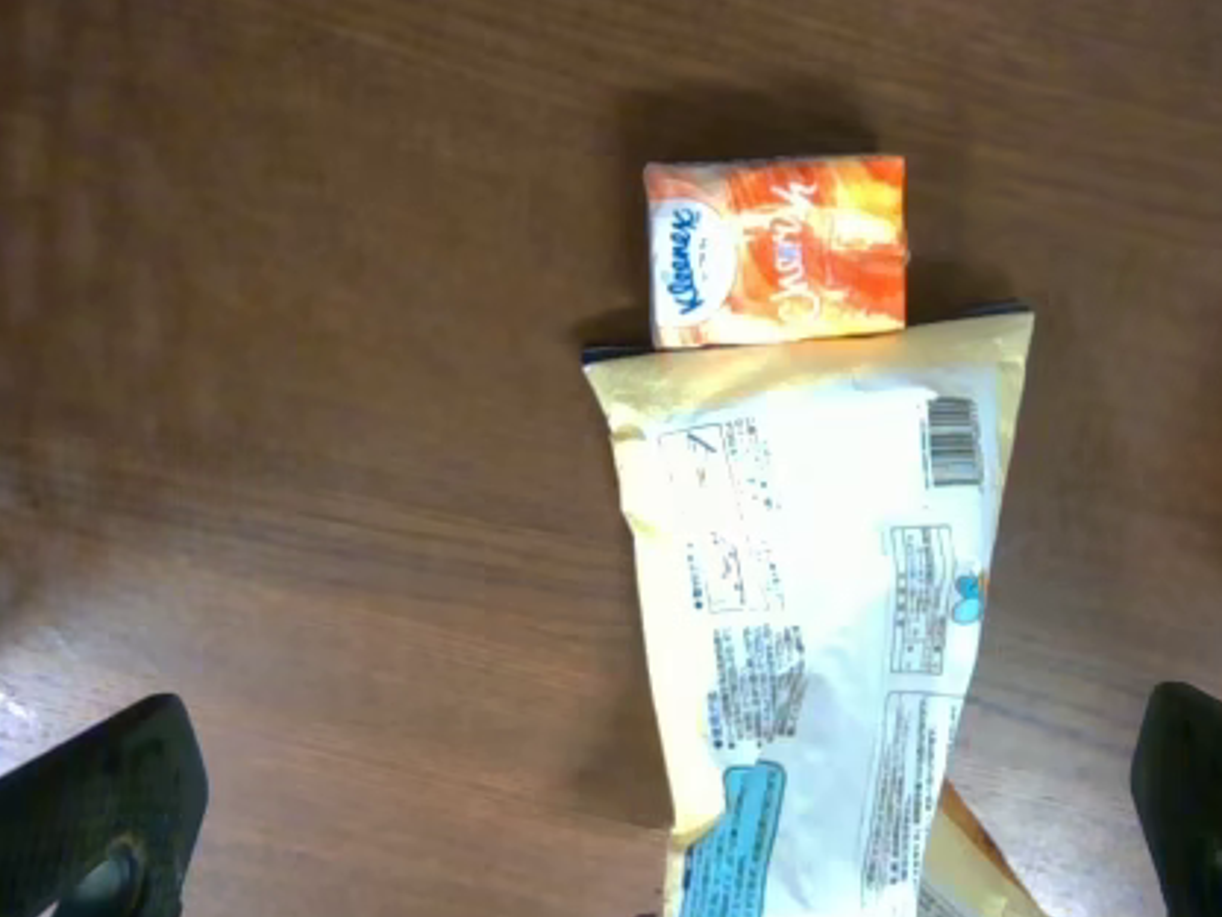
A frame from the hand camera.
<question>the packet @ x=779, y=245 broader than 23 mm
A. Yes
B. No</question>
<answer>A</answer>
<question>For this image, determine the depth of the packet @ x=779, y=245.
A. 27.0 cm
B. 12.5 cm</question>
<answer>A</answer>
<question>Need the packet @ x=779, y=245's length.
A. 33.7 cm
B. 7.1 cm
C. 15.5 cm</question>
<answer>B</answer>
